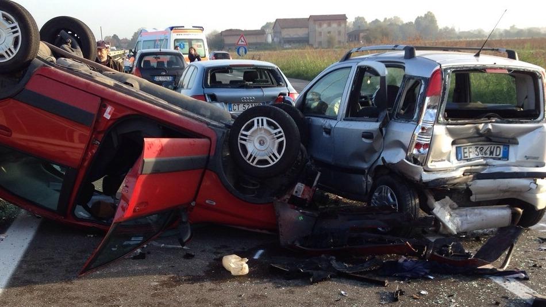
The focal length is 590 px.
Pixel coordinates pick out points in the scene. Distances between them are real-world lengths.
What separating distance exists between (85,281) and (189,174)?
1.26 m

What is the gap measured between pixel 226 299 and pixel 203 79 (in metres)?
5.85

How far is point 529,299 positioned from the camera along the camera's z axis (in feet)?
14.0

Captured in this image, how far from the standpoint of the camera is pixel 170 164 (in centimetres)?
496

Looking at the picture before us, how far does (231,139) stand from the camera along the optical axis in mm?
5418

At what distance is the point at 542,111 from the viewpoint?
18.5 feet

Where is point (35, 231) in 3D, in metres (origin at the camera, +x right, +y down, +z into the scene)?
(-2.37, 0.78, 5.89)

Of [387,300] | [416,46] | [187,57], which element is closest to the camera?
[387,300]

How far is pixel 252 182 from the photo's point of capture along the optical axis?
222 inches

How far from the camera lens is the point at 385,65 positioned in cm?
593

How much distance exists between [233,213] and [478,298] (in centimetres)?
228

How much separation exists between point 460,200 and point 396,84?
182 cm

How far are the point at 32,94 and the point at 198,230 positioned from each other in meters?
2.04

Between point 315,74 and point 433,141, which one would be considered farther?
point 315,74

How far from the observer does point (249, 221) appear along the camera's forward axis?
218 inches

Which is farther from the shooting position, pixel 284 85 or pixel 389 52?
pixel 284 85

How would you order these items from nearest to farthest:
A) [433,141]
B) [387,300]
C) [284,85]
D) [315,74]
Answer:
[387,300]
[433,141]
[284,85]
[315,74]

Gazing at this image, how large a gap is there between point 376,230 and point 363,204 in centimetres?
138

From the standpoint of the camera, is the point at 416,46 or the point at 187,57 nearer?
the point at 416,46

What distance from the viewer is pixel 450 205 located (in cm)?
534

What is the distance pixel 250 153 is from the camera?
5418mm

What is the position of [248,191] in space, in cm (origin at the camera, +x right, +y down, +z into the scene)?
(-23, 37, 564)

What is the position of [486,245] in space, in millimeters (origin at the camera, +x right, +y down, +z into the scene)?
(1836, 788, 5062)
